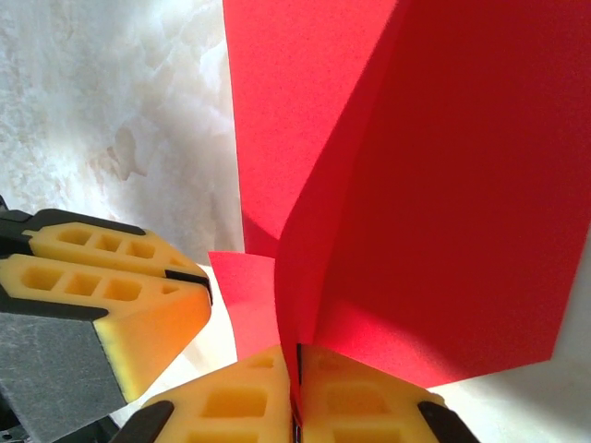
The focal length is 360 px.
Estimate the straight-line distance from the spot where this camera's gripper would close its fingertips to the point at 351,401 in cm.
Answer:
2.6

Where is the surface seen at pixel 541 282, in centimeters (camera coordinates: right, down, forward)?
(4.9, 1.1, 7.1)

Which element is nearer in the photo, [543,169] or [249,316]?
[543,169]

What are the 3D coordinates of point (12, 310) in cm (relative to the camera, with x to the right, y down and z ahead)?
(-7.4, 2.2, 9.4)

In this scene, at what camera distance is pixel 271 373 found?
0.07 m

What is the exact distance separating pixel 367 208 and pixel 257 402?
5.0 cm

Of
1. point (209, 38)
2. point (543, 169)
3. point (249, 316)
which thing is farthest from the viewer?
point (249, 316)

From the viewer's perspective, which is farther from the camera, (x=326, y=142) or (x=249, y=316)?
(x=249, y=316)

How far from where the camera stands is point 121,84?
17.5 centimetres

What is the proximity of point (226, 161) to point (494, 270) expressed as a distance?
96 millimetres

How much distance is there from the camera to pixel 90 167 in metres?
0.24

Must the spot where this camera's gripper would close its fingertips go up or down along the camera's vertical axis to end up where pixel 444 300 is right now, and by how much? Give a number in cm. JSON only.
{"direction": "up", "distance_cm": 1.8}

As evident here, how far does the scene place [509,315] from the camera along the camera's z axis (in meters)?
0.08

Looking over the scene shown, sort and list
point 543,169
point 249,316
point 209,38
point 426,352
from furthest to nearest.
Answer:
point 249,316
point 209,38
point 426,352
point 543,169

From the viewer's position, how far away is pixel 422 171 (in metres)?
0.08

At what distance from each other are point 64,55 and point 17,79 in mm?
129

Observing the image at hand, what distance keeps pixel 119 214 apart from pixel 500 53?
8.46 inches

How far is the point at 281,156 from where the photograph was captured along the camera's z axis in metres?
0.11

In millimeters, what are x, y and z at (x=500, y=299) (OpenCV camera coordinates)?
(44, 16, 77)

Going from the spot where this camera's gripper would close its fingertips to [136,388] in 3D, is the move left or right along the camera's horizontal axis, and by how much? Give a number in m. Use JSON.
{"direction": "left", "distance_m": 0.051}

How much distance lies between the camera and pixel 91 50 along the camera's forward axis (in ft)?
0.62

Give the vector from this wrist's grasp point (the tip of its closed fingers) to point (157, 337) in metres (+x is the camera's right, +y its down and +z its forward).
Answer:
(-0.045, 0.000, 0.022)

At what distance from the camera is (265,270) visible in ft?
0.44

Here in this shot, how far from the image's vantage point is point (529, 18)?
0.203 ft

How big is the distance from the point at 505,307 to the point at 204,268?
126 mm

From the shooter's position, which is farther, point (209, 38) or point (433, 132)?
point (209, 38)
